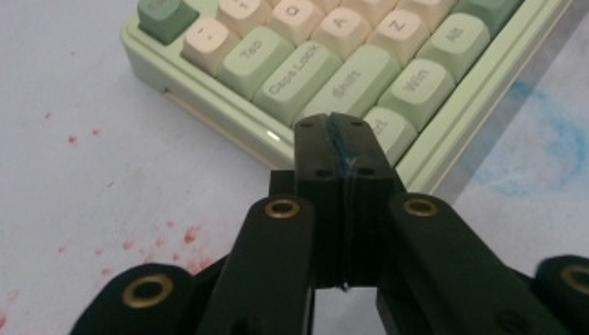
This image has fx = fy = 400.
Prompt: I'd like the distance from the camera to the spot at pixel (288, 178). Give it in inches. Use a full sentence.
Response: Relative to the camera, the spot at pixel (288, 178) sits at a depth of 3.8 inches.

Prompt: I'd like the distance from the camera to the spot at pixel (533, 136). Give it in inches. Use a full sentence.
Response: Relative to the camera, the spot at pixel (533, 136) sits at a depth of 5.7 inches.

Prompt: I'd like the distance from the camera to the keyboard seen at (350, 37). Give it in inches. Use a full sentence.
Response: Relative to the camera, the keyboard seen at (350, 37) sits at a depth of 5.6 inches.

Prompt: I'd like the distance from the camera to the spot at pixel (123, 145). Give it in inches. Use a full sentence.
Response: Relative to the camera, the spot at pixel (123, 145) sits at a depth of 7.1 inches.

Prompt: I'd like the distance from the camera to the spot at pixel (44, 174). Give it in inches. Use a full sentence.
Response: Relative to the camera, the spot at pixel (44, 174) sits at a depth of 7.2 inches.

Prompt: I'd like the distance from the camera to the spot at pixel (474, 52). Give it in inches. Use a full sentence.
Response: Relative to the camera, the spot at pixel (474, 52) sits at a depth of 5.3 inches.

